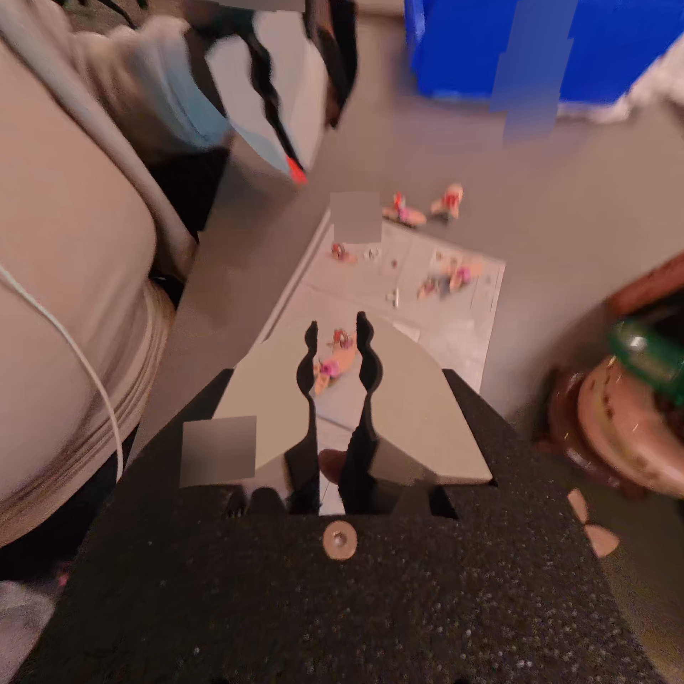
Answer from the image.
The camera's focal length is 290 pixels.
lens-to-open instruction booklet at pixel (444, 333) distance: 9.5 inches
depth reading for the blue bin at pixel (462, 48): 12.9 inches
measured depth of point (500, 257): 10.9 inches
proximity winner point (455, 441) vs point (80, 262): Point (455, 441)
point (48, 128) to point (80, 262) dist: 3.1 inches
